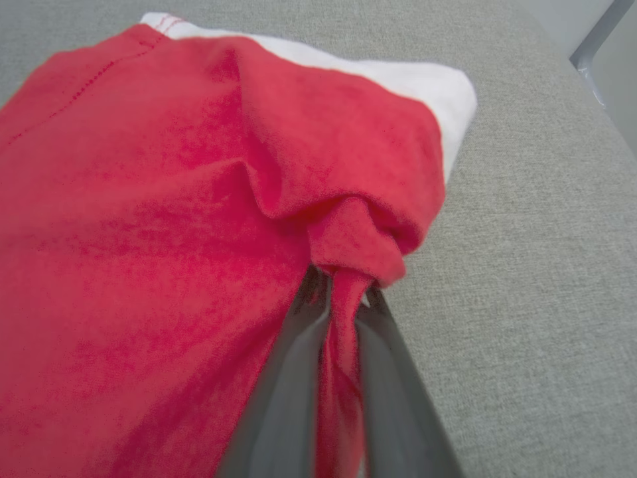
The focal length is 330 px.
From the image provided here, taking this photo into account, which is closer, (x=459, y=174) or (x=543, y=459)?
(x=543, y=459)

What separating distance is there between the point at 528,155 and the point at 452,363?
134 millimetres

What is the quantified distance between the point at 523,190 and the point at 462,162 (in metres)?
0.036

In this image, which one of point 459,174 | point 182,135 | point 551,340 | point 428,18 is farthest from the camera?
point 428,18

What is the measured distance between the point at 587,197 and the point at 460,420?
5.77 inches

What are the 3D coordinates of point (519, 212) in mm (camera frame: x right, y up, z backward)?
(107, 14, -170)

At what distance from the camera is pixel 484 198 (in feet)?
0.560

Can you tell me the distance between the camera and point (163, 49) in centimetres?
13.8

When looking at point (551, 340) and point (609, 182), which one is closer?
point (551, 340)

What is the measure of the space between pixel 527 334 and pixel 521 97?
160 millimetres

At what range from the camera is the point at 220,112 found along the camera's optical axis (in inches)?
4.62

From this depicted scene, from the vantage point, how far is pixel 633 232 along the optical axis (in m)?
0.173

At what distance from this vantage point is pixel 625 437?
0.128m

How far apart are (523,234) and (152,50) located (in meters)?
0.195

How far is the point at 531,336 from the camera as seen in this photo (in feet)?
0.469

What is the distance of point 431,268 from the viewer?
0.150 m

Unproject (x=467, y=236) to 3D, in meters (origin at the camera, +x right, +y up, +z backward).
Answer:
(0.074, 0.001, -0.159)

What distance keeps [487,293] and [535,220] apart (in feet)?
0.180

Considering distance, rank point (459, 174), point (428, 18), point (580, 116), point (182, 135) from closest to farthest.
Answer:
point (182, 135) → point (459, 174) → point (580, 116) → point (428, 18)

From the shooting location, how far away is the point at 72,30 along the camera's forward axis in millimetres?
193

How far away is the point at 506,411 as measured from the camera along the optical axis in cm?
12.9

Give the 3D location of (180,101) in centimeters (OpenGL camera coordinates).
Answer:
(-5.0, 5.0, -11.9)

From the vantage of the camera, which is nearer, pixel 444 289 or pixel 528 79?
pixel 444 289
